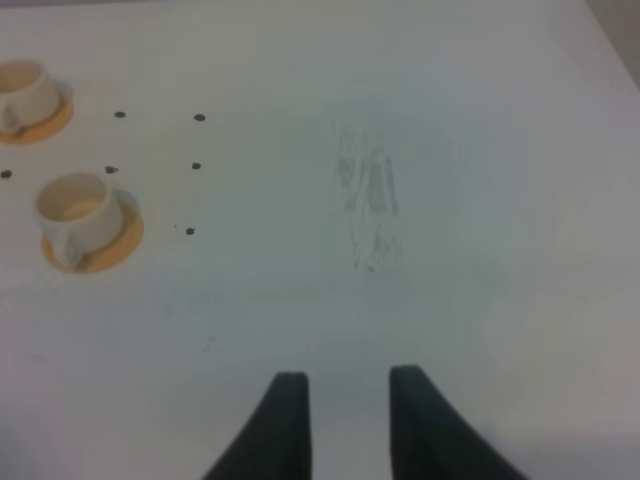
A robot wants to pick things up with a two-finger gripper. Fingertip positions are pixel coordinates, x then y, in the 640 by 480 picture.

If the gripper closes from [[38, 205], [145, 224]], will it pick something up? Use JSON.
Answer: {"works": true}

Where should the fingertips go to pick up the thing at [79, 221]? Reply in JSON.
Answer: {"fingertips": [[33, 247], [136, 204]]}

